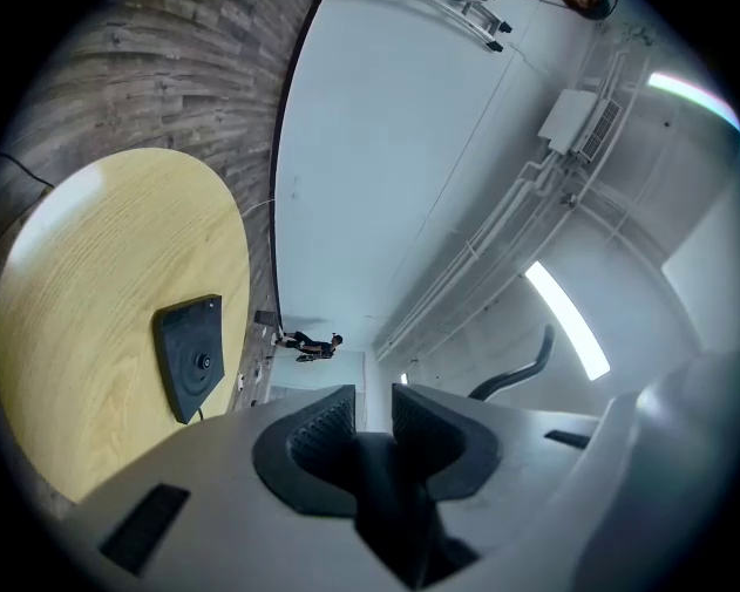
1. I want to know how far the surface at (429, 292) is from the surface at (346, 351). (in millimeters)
It's about 3051 millimeters.
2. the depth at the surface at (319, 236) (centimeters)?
269.2 centimeters or so.
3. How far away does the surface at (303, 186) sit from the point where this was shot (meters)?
I'd say 2.133 meters.
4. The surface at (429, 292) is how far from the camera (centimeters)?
320.8 centimeters from the camera.
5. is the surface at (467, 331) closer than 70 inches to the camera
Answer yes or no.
No.
